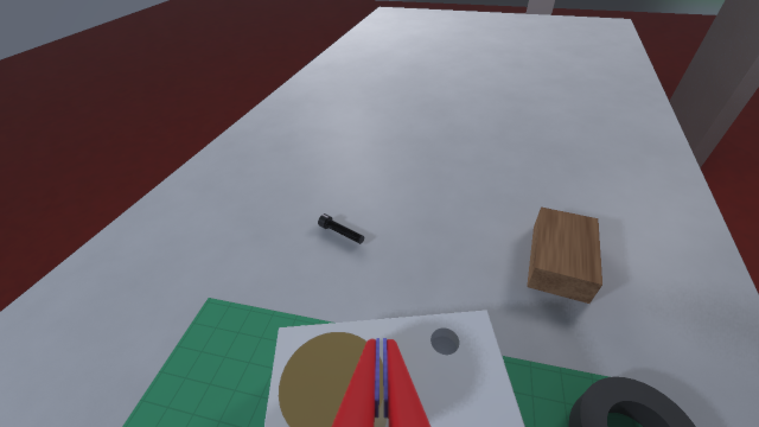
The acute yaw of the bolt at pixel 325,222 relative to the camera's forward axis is 52°.
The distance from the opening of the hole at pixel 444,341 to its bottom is 1.0 cm.
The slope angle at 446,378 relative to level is 0°.
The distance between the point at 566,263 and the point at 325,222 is 19.2 cm.
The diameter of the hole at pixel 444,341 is 1.5 cm.
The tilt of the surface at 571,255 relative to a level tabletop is 0°.
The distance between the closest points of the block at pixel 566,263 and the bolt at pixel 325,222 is 13.3 cm.
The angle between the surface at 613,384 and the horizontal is 0°.
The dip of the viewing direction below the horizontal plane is 44°.
